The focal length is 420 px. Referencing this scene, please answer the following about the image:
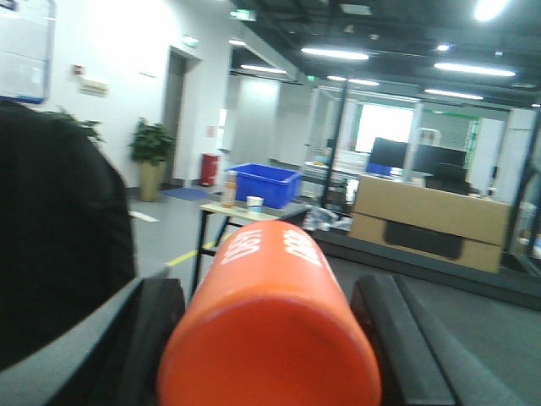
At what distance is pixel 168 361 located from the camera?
82 mm

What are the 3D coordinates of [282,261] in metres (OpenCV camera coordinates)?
(0.005, 0.019, 0.100)

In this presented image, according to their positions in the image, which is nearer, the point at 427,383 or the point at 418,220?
the point at 427,383

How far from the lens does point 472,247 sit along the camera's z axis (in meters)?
1.262

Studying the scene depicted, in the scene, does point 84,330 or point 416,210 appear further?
point 416,210

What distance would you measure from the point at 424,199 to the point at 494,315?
1.276 ft

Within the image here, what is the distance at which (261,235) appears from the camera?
12.5 centimetres

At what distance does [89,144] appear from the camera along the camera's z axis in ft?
3.189

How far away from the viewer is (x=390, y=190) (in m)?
1.337

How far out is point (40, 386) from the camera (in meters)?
0.063

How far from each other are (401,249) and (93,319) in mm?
1214

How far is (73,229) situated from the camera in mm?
916

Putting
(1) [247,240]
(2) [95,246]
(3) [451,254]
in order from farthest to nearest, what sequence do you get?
1. (3) [451,254]
2. (2) [95,246]
3. (1) [247,240]

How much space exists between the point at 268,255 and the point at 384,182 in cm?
129.2

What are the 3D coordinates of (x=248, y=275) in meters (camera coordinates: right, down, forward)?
(-0.003, 0.020, 0.091)

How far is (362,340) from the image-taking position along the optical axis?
8.0 cm

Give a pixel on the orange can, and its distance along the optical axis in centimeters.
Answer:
[270,339], 8.0 centimeters

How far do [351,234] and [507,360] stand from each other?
0.625 meters
